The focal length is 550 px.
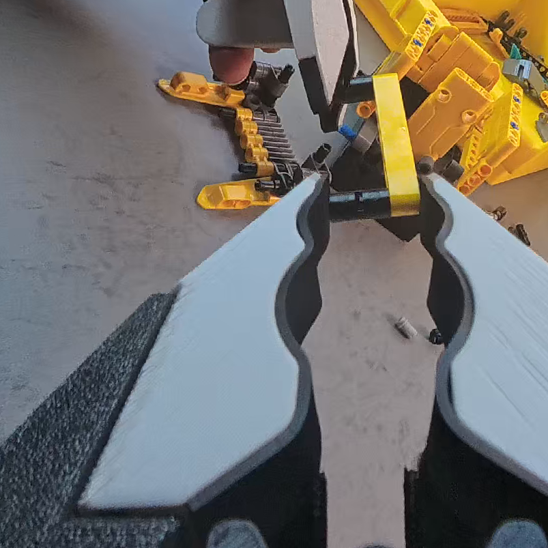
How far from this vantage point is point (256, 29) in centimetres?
20.1

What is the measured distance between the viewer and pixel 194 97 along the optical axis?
26.0 centimetres

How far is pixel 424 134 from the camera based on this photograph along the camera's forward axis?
253mm

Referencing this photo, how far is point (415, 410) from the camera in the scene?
0.23 metres

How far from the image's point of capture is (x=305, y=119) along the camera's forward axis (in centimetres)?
29.8

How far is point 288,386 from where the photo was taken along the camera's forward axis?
0.259 feet
